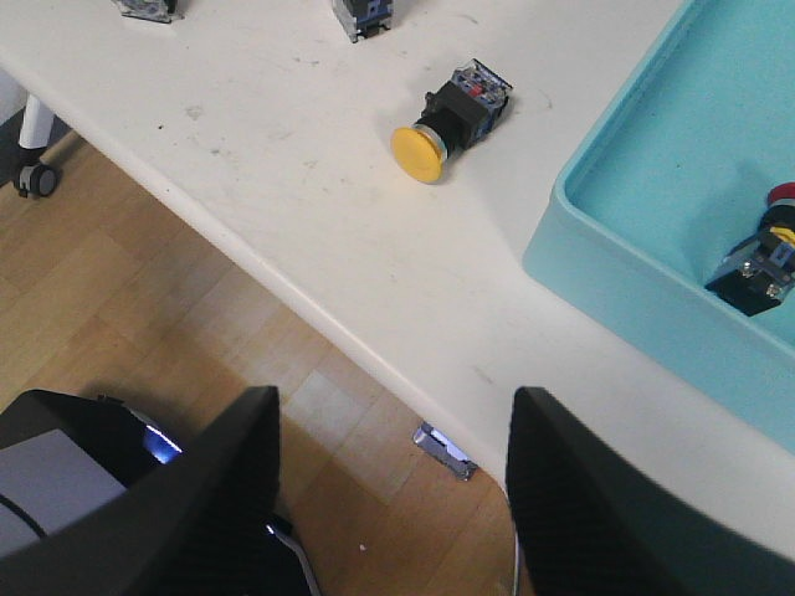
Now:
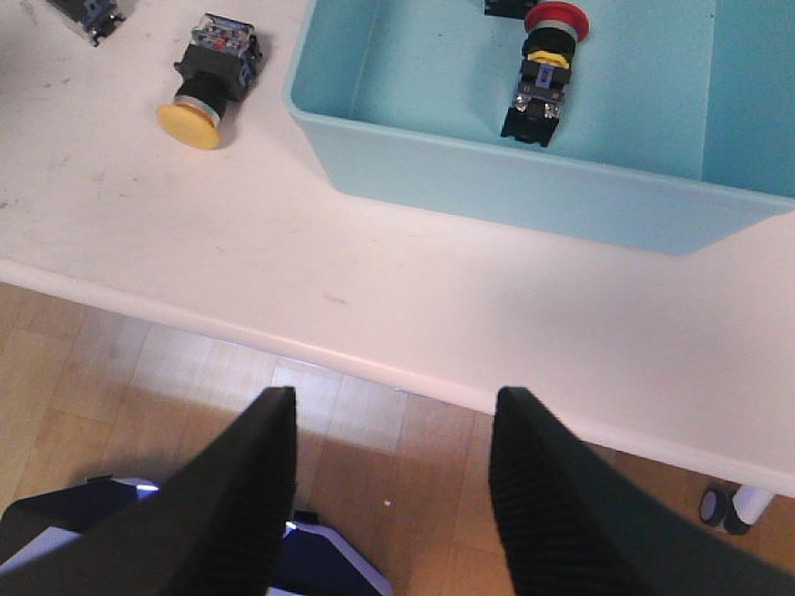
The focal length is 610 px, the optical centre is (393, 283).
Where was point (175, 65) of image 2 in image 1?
[428, 94]
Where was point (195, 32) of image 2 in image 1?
[458, 72]
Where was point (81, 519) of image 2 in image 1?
[87, 434]
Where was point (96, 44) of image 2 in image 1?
[355, 41]
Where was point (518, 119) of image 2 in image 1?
[737, 283]
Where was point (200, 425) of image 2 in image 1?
[223, 392]
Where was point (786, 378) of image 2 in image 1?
out of view
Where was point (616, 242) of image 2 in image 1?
[781, 442]
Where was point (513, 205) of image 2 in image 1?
[705, 366]
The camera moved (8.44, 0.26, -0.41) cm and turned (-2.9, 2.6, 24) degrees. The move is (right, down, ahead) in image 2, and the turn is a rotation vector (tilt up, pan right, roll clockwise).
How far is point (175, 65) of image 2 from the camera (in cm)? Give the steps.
In image 1: (428, 94)
Lens distortion: small
With the camera's turn undone = (428, 94) rotated by (2.9, -2.6, -24) degrees = (314, 68)
Shift in x = 314 - 175 = 139 px
Pixels from centre = 314 - 393 = -79 px
Depth = (focal length * move right - pixels from centre * move ahead) / shift = (610 * 8.44 - (-79) * (-0.41)) / 139 = (5148.4 - 32.39) / 139 = 5116.01 / 139 = 36.8 cm
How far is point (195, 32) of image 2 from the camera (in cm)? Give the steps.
In image 1: (458, 72)
Lens distortion: small
With the camera's turn undone = (458, 72) rotated by (2.9, -2.6, -24) degrees = (332, 35)
Shift in x = 332 - 195 = 137 px
Pixels from centre = 332 - 393 = -61 px
Depth = (focal length * move right - pixels from centre * move ahead) / shift = (610 * 8.44 - (-61) * (-0.41)) / 137 = (5148.4 - 25.01) / 137 = 5123.39 / 137 = 37.4 cm
